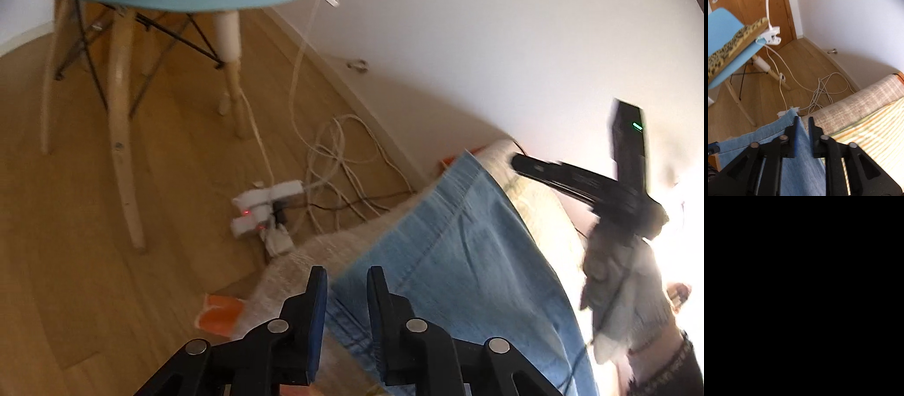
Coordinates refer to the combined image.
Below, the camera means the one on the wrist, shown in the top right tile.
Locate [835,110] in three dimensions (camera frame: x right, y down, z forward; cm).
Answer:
(5.6, 2.4, 17.5)

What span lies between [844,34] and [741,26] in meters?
0.663

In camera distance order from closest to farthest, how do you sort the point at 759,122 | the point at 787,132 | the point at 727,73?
1. the point at 787,132
2. the point at 727,73
3. the point at 759,122

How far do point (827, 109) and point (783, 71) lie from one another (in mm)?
683

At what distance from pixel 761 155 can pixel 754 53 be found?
1.132 ft

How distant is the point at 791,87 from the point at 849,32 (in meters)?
0.537

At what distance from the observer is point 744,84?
2.502 feet

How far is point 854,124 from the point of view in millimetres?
148

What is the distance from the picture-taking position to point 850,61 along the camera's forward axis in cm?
54.0

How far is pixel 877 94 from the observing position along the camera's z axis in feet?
0.575

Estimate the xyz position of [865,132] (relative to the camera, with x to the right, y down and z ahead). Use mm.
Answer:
(107, 61, 135)

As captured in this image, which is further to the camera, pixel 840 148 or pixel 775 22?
pixel 775 22

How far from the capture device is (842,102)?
18.6 cm

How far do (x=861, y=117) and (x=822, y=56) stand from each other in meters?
0.816

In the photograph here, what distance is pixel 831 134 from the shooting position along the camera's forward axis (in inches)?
5.70

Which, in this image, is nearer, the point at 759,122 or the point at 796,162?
the point at 796,162

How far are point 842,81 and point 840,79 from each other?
0.029 meters

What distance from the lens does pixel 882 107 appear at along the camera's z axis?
0.506ft

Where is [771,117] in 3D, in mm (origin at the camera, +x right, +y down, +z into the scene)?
(-222, 128, 564)

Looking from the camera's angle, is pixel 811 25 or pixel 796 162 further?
pixel 811 25

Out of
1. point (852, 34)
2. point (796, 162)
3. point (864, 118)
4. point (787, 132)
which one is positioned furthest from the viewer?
point (852, 34)

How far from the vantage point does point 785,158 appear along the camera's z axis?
12.4cm

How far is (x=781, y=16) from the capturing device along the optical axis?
0.742 meters
